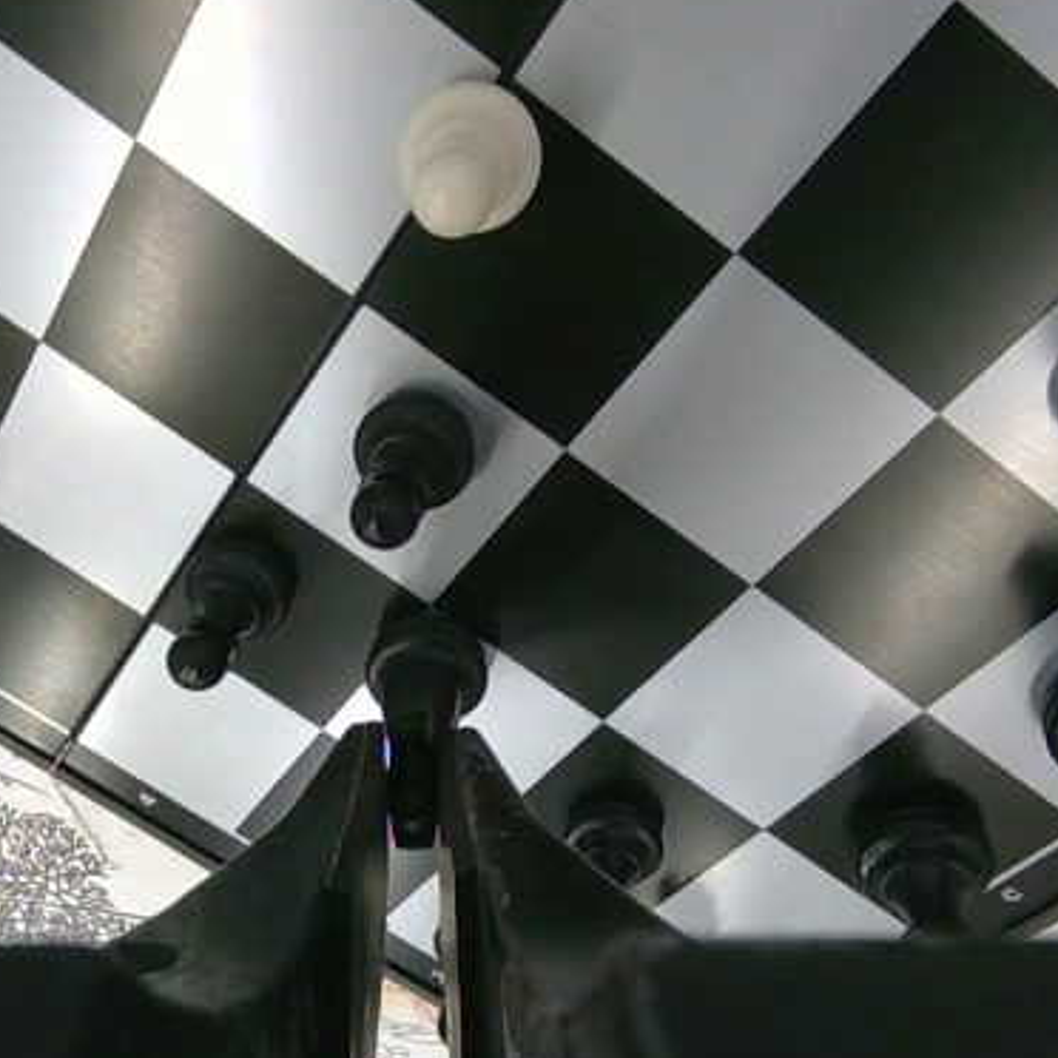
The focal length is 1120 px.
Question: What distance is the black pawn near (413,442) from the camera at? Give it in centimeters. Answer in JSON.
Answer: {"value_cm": 14.1}

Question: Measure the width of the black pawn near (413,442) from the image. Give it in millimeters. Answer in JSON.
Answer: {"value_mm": 14}

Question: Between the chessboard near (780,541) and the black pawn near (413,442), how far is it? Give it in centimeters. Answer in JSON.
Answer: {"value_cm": 5.0}

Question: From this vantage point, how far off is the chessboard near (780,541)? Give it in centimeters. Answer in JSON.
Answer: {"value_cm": 14.5}

